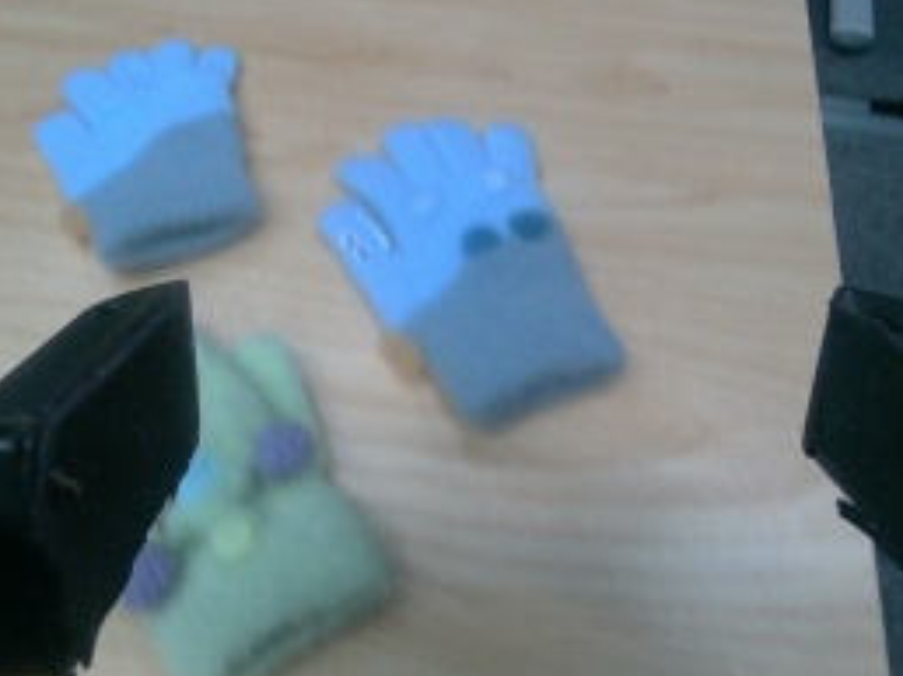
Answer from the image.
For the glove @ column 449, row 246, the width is 7 cm.
